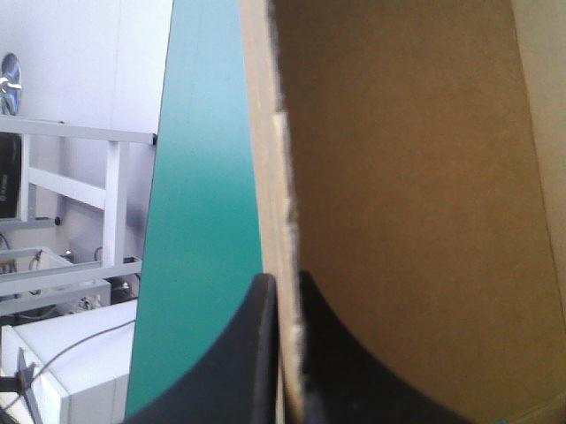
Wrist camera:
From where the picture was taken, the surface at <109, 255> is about 76.5 inches away.
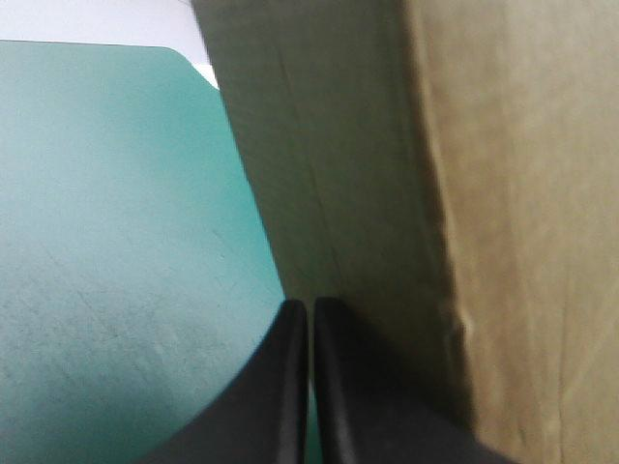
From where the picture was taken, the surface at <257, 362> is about 3.4 inches away.
